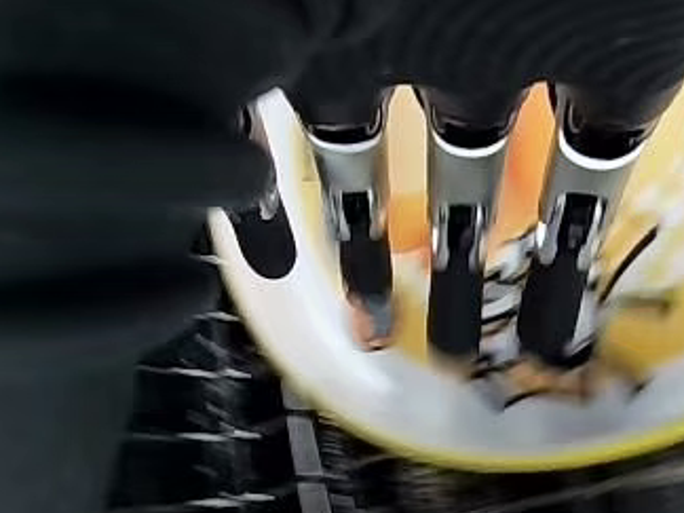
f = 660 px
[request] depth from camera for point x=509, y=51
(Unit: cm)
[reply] 6.9cm.
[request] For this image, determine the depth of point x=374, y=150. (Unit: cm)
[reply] 12.1cm.
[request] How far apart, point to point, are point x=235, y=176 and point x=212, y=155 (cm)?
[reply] 0.3cm.
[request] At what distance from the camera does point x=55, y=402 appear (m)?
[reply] 0.064m.
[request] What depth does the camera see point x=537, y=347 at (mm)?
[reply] 150mm.
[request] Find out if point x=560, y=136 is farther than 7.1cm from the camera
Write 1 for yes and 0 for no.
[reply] 1
